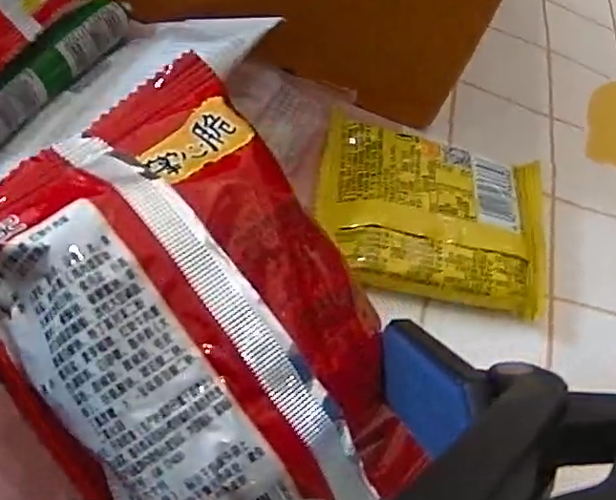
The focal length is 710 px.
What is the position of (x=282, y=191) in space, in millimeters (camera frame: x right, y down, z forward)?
(-5, -12, 142)

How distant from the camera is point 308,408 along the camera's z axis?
12.7cm

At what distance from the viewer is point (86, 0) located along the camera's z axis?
236 mm

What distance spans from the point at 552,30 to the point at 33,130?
10.40 inches

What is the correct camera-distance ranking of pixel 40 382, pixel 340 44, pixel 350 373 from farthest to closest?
pixel 340 44, pixel 350 373, pixel 40 382

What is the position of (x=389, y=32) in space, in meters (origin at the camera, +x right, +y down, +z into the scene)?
(0.030, -0.076, 0.243)

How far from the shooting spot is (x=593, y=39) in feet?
1.153

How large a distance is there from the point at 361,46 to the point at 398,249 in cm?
7.6

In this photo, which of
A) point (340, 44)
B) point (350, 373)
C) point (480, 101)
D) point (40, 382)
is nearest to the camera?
point (40, 382)

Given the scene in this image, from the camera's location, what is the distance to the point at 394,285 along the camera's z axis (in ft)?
0.766

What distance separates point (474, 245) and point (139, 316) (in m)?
0.149

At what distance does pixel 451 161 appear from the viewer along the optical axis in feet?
0.843

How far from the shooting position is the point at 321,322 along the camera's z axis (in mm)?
136

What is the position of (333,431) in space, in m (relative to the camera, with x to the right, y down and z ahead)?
(0.005, 0.033, 0.129)

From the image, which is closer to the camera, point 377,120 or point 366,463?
point 366,463

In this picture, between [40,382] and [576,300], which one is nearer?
[40,382]

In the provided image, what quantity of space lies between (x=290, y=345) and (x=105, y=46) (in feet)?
0.518

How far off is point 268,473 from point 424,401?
0.030 meters

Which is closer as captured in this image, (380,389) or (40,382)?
(40,382)

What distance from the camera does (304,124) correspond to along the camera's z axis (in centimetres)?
24.5

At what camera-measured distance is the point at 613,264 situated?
0.882 ft

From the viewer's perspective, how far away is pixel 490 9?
0.226 meters
